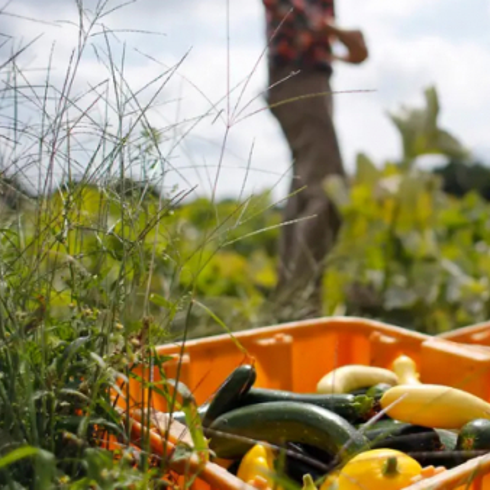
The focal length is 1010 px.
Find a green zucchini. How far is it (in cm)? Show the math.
Pixel: (283, 429)
Endpoints: (209, 428), (366, 438)
Span in the image = sqrt((366 - 209)^2 + (438 - 428)^2) = 157 px
Real span: about 18.9 cm
Depth = focal length * real span / span in the image = 1010 * 18.9 / 157 = 121.6 cm
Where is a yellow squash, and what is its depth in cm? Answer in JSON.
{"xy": [442, 408], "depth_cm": 127.4}
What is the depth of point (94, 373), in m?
1.05
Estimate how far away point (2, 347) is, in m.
1.00
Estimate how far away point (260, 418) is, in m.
1.22
